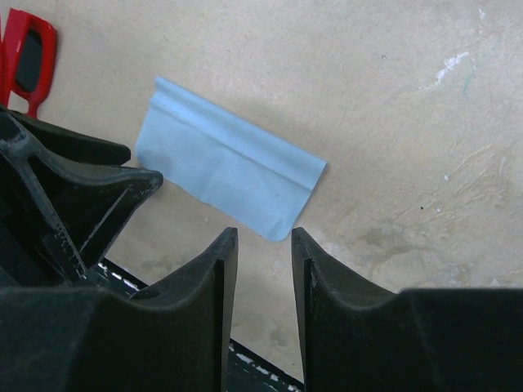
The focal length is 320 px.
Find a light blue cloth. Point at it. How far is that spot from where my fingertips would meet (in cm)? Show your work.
Where the fingertips would meet: pixel (264, 234), depth ≈ 15.0 cm
Light blue cloth: pixel (234, 167), depth ≈ 22.7 cm
Ahead = object depth − fingertip depth = 22.7 − 15.0 = 7.7 cm
Right of the fingertips ≈ -2.1 cm
Down from the fingertips ≈ -3.9 cm
Straight-line distance = √(ahead² + right² + down²) = √(7.7² + (-2.1)² + (-3.9)²) = 8.9 cm
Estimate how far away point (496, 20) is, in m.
0.172
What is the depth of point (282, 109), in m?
0.212
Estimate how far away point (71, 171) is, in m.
0.141
